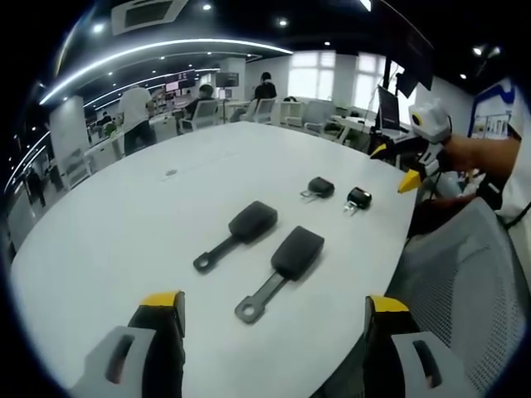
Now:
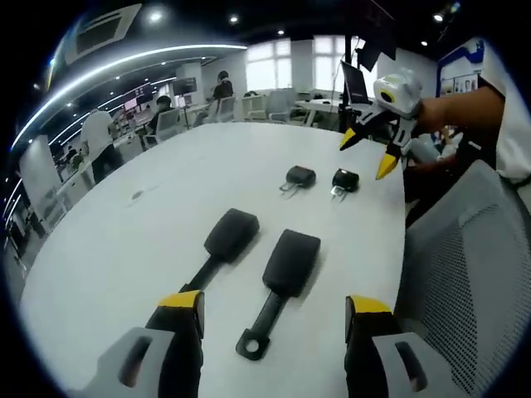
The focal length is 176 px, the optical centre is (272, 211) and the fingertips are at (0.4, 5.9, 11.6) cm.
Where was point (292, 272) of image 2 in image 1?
[296, 260]
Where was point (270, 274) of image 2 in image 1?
[278, 256]
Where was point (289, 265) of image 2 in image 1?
[295, 253]
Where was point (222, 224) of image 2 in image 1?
[247, 211]
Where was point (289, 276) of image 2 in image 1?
[293, 261]
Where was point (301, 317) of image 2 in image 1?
[296, 297]
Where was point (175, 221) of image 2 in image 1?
[204, 202]
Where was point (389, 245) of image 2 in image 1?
[385, 258]
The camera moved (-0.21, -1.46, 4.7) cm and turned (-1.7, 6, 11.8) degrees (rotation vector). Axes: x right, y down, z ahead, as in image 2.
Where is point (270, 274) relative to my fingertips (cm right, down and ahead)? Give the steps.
Match in image 1: (278, 256)
Lens distortion: small
Without the rotation = (278, 256) rotated by (1.7, -6, -11.8) degrees = (268, 250)
Shift in y = 250 - 274 = -24 px
Pixels from centre = 250 - 211 = 39 px
Depth = (focal length * move down - pixels from centre * move ahead) / shift = (176 * (-1.46) - 39 * 4.7) / (-24) = (-256.96 - 183.3) / (-24) = -440.26 / (-24) = 18.3 cm
Right of the camera ≈ -0.3 cm
Down from the camera ≈ 6.9 cm
Offset = (right, down, depth) - fingertips = (-0.3, 6.9, 18.3) - (0.4, 5.9, 11.6) = (-0.7, 1.0, 6.7) cm
Between the fingers? no
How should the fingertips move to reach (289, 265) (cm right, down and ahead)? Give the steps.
Match in image 1: (295, 253)
Lens distortion: too large to triangulate
Depth by eye ≈ 17.6 cm
Right of the camera ≈ 1.8 cm
Down from the camera ≈ 5.7 cm
Offset = (right, down, depth) - fingertips = (1.8, 5.7, 17.6) - (0.4, 5.9, 11.6) = (1.4, -0.2, 6.0) cm
Between the fingers? no
